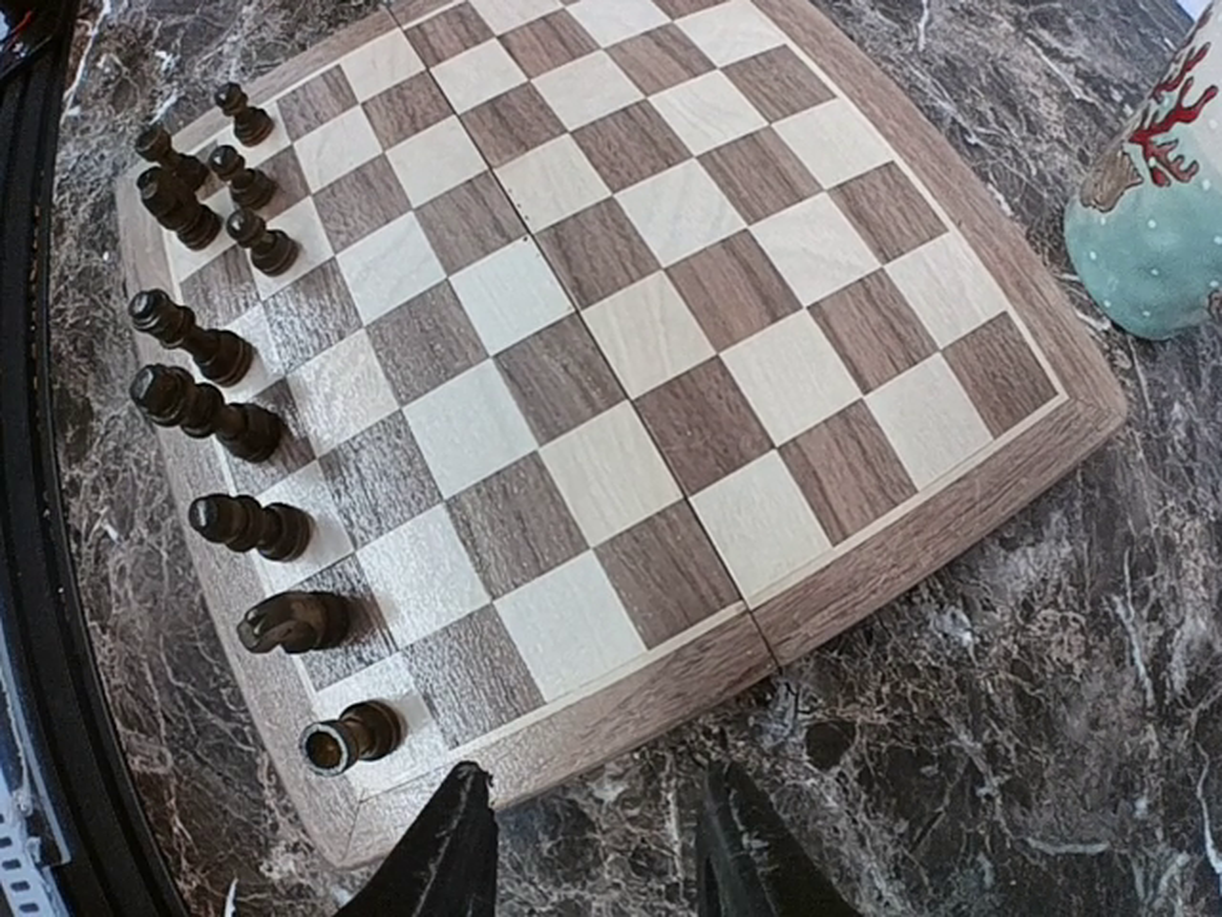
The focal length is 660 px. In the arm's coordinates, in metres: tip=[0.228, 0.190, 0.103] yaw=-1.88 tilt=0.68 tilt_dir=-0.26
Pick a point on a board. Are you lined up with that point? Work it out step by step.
Board: at (659, 348)
Going straight down, the gripper lands at: (609, 722)
Error right in the picture ≈ 0.015 m
Error up in the picture ≈ 0.100 m
Picture right, in the arm's axes = (cos(yaw), sin(yaw)) = (cos(-1.88), sin(-1.88)) = (-0.304, -0.953)
Picture up, in the arm's axes = (-sin(yaw), cos(yaw)) = (0.953, -0.304)
Move = error right × picture right + error up × picture up = 0.015 × (-0.304, -0.953) + 0.100 × (0.953, -0.304) = (0.091, -0.045) m
New position = tip + move = (0.228, 0.190) + (0.091, -0.045) = (0.319, 0.145) m
Distance to move = √(0.091² + (-0.045)²) = 0.102 m
Lined up (within 0.02 m)? 0.102 ≥ 0.02, so no
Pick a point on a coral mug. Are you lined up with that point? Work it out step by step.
Coral mug: at (1142, 220)
Going straight down, the gripper lands at: (609, 722)
Error right in the picture ≈ 0.183 m
Error up in the picture ≈ 0.143 m
Picture right, in the arm's axes = (cos(yaw), sin(yaw)) = (cos(-1.88), sin(-1.88)) = (-0.304, -0.953)
Picture up, in the arm's axes = (-sin(yaw), cos(yaw)) = (0.953, -0.304)
Move = error right × picture right + error up × picture up = 0.183 × (-0.304, -0.953) + 0.143 × (0.953, -0.304) = (0.081, -0.218) m
New position = tip + move = (0.228, 0.190) + (0.081, -0.218) = (0.309, -0.028) m
Distance to move = √(0.081² + (-0.218)²) = 0.233 m
Lined up (within 0.02 m)? 0.233 ≥ 0.02, so no
